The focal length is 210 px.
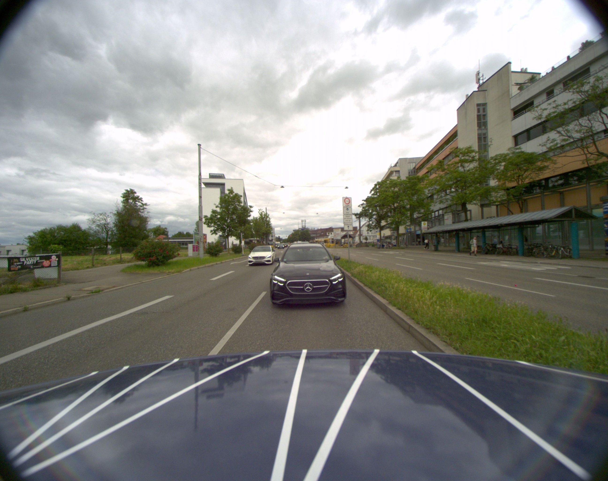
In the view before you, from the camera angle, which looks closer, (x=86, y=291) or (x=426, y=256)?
(x=86, y=291)

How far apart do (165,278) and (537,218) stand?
2512 centimetres

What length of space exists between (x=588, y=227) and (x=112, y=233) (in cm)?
7084

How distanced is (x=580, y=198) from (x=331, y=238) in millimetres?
55966

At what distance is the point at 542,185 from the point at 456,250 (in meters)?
17.6

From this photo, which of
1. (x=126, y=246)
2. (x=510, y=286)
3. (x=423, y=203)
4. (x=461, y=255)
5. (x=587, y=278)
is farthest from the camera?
(x=126, y=246)

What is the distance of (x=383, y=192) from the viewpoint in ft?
119

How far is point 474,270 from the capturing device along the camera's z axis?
12.0 meters

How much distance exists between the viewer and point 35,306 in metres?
6.12

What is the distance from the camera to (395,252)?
3004cm

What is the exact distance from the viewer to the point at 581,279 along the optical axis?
935cm

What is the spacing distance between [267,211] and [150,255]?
4489 centimetres

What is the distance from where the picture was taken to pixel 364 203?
42892mm

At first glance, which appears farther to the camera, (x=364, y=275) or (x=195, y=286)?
(x=195, y=286)

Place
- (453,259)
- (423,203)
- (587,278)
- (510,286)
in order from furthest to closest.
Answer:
1. (423,203)
2. (453,259)
3. (587,278)
4. (510,286)

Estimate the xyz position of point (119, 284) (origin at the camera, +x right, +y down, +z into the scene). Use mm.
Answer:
(-8344, 1858, 9585)

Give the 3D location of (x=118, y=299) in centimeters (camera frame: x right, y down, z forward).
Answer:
(-625, 189, 713)

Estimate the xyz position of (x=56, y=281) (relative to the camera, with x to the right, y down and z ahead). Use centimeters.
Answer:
(-990, 153, 852)

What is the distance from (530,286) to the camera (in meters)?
7.96

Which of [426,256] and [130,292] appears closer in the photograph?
[130,292]

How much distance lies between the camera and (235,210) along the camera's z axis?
27.0 m

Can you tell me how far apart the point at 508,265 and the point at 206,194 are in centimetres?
7657

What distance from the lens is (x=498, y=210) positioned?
29309 millimetres
